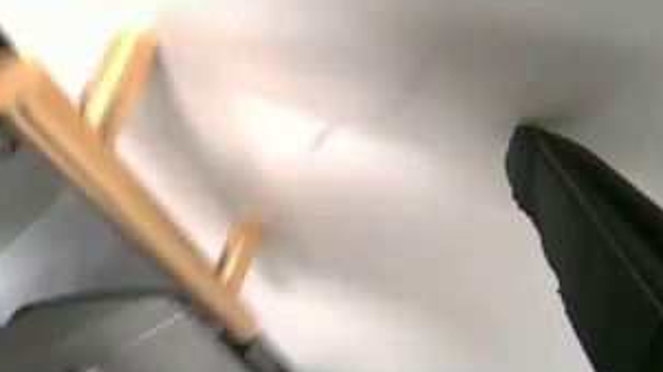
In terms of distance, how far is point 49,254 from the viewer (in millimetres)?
888

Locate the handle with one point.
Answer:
(115,194)

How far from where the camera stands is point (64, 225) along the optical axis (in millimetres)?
897

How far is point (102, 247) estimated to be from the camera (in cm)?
87.6

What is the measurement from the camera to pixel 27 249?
897mm
